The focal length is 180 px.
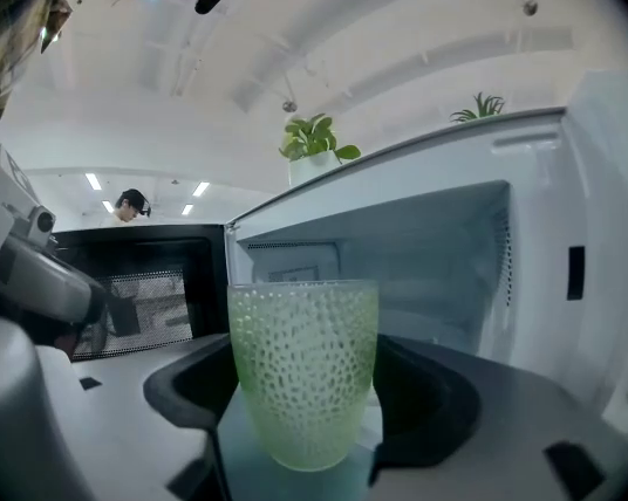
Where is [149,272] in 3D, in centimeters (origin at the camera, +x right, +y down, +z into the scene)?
(-22.0, 2.9, 18.2)

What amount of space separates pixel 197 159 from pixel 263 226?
287.0 centimetres

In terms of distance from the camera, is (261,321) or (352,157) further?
(352,157)

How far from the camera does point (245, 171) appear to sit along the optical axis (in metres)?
2.794

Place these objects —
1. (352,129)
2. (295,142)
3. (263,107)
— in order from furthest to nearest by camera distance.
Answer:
1. (352,129)
2. (263,107)
3. (295,142)

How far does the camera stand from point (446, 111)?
8.053ft

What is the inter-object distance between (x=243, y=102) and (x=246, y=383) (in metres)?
3.652

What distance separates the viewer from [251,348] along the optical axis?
0.200ft

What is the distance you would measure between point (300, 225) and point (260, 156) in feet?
11.318

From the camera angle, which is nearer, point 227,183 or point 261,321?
point 261,321

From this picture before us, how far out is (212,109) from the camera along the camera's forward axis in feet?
7.021

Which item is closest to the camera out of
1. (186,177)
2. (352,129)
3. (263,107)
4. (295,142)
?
(295,142)

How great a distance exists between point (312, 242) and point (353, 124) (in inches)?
157.48

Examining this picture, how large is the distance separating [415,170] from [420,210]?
0.138ft

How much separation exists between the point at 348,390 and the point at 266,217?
168mm

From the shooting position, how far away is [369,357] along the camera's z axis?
0.069 meters

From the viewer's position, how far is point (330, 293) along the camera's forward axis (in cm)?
6.4

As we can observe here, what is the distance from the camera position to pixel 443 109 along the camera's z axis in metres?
2.429

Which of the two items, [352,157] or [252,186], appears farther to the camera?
[252,186]

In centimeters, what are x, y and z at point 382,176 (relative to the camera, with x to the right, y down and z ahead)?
(4.1, -4.5, 9.9)

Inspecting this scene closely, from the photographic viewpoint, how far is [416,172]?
8.5 cm

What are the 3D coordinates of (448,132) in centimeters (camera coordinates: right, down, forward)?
(7.0, -6.1, 6.9)

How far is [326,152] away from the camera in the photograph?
207mm
